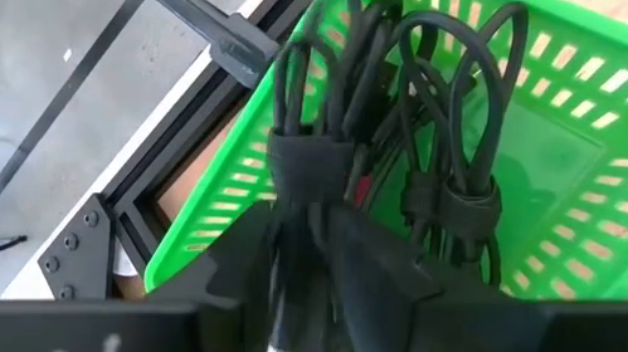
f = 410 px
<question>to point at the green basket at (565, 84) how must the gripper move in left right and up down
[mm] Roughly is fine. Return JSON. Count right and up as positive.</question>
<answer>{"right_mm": 86, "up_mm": 31}</answer>
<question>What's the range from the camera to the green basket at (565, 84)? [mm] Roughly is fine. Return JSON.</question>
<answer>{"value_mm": 129}</answer>
